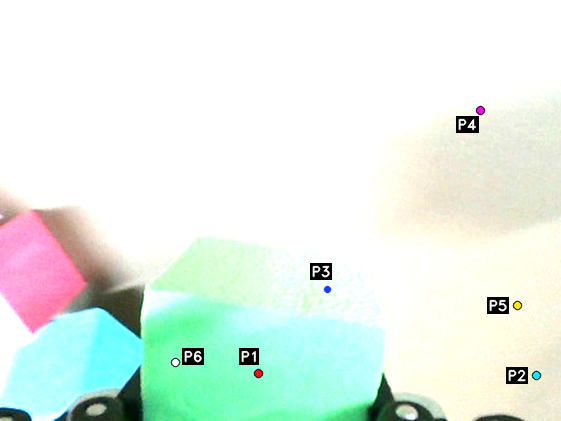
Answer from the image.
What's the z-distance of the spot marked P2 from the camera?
316 mm
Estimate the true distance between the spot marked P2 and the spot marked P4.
180 mm
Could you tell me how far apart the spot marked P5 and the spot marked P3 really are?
211 mm
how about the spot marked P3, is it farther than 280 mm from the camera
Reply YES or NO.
NO
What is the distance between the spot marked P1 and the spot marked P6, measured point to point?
21 mm
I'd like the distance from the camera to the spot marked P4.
262 mm
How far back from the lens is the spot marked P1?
122 mm
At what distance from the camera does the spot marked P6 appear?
123 mm
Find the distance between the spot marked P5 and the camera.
301 mm
